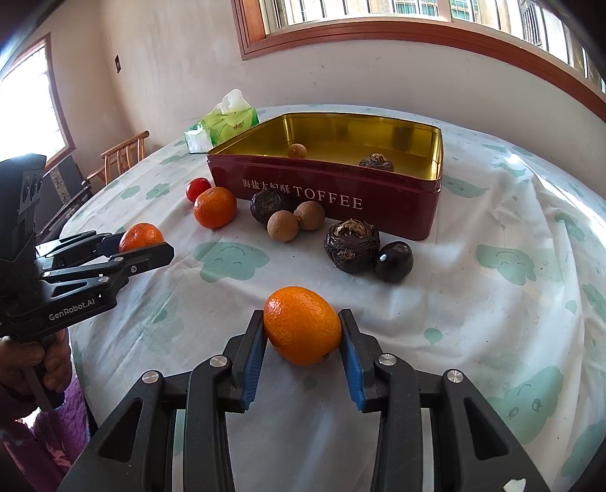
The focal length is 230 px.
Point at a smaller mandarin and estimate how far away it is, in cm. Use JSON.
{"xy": [302, 330], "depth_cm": 9.6}
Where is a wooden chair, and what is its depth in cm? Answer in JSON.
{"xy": [121, 155], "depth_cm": 94.8}
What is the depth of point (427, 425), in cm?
7.8
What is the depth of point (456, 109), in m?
0.44
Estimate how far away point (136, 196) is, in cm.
31.9
